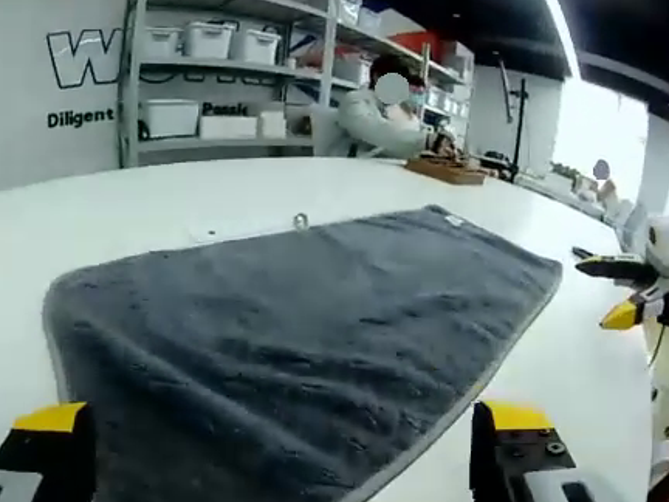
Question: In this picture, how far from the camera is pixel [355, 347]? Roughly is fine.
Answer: 25 cm

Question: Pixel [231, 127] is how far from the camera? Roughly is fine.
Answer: 227 cm

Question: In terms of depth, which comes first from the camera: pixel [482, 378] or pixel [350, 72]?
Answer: pixel [482, 378]

